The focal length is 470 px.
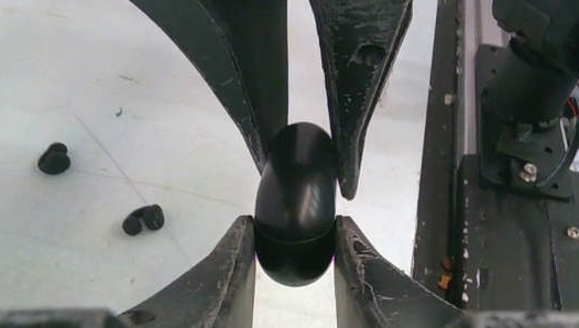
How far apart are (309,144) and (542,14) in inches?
10.04

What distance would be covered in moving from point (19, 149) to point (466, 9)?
0.488 m

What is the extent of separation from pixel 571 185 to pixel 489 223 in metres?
0.081

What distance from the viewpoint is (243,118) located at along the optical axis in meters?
0.157

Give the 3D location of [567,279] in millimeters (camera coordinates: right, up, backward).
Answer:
(183, -76, -302)

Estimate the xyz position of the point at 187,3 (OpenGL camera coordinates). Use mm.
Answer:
(-24, 39, -115)

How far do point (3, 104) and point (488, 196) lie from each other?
0.397m

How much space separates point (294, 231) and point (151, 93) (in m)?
0.322

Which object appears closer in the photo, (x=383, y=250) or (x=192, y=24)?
(x=192, y=24)

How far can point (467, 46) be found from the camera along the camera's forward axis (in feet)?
1.629

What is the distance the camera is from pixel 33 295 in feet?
0.931

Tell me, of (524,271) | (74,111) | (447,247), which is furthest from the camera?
(74,111)

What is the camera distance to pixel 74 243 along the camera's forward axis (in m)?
0.310

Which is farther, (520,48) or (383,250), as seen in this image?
(520,48)

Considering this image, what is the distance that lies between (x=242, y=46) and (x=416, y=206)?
0.243 meters

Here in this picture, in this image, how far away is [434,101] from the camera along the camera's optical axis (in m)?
0.446

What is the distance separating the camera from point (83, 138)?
376 millimetres

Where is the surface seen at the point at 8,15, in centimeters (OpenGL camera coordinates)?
(-28.6, 15.1, -49.1)

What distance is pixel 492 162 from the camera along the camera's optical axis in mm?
364

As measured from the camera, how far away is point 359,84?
13.7cm

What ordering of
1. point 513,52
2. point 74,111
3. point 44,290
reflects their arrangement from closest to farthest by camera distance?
1. point 44,290
2. point 513,52
3. point 74,111

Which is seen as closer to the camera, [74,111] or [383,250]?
[383,250]

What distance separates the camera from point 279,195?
137 millimetres
